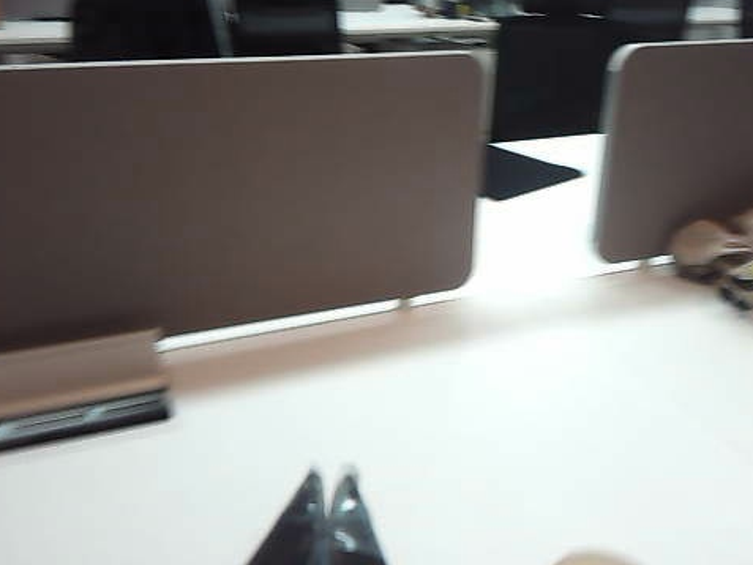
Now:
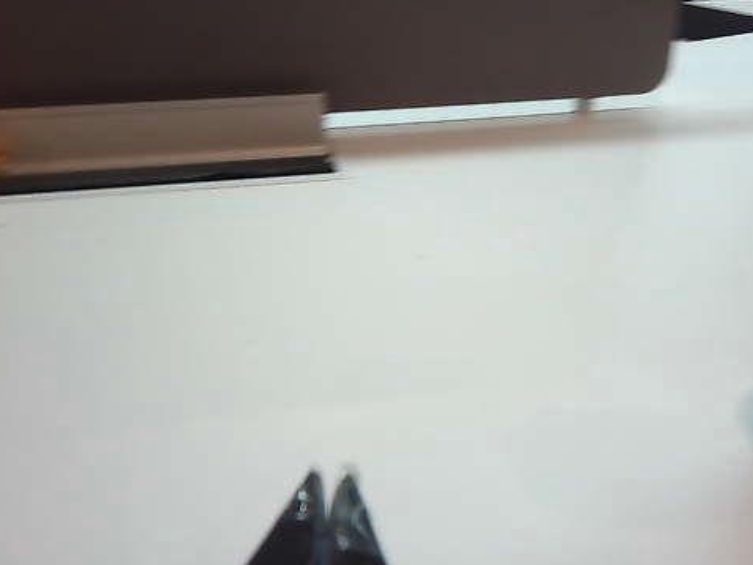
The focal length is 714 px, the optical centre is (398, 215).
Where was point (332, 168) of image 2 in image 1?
[168, 411]
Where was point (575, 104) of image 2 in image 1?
[395, 304]
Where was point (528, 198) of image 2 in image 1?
[352, 436]
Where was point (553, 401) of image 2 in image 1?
out of view
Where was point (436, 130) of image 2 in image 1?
[270, 343]
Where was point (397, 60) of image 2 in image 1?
[229, 286]
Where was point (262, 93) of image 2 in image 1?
[95, 330]
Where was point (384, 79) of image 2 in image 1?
[217, 303]
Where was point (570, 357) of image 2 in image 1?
out of view
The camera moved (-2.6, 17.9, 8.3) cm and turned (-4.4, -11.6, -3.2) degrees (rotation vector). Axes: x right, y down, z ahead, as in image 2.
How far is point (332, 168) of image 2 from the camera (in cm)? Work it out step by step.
In image 1: (168, 411)
Lens distortion: small
With the camera's turn undone = (168, 411) rotated by (4.4, 11.6, 3.2) degrees = (314, 338)
Parallax in y = 338 − 168 = 170 px
Pixels from centre = 338 − 215 = 123 px
Depth = (focal length × move down − pixels from centre × move ahead) ÷ parallax = (714 × 17.9 − 123 × 8.3) ÷ 170 = (12780.6 − 1020.9) ÷ 170 = 11759.7 ÷ 170 = 69.2 cm
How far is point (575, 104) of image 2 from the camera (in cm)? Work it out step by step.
In image 1: (395, 304)
Lens distortion: small
With the camera's turn undone = (395, 304) rotated by (4.4, 11.6, 3.2) degrees = (537, 254)
Parallax in y = 254 − 104 = 150 px
Pixels from centre = 254 − 215 = 39 px
Depth = (focal length × move down − pixels from centre × move ahead) ÷ parallax = (714 × 17.9 − 39 × 8.3) ÷ 150 = (12780.6 − 323.7) ÷ 150 = 12456.9 ÷ 150 = 83.0 cm
